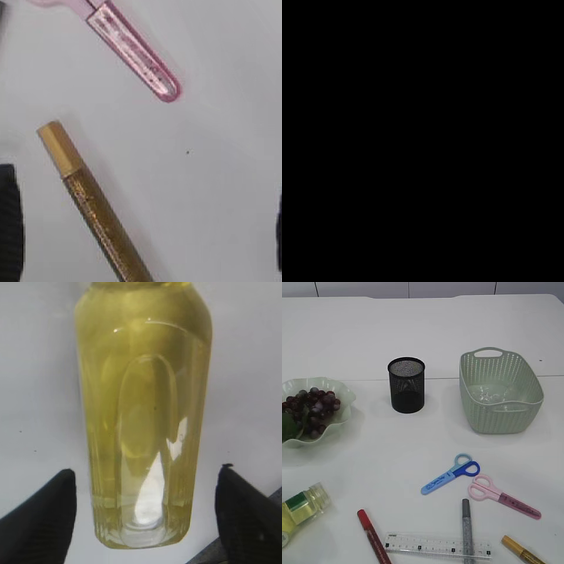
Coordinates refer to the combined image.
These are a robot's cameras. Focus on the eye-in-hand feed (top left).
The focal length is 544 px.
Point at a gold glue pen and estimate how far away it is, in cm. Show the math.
Location: (107, 222)
Edge pixels: (92, 232), (118, 217)
Size in pixels = √((118 − 92)² + (232 − 217)²) = 30 px
Physical size ≈ 1.7 cm
Depth = focal length × physical size / size in pixels = 544 × 1.7 / 30 = 30.8 cm
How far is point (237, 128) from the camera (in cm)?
30.8
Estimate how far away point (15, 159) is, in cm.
32.6
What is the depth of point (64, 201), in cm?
32.1
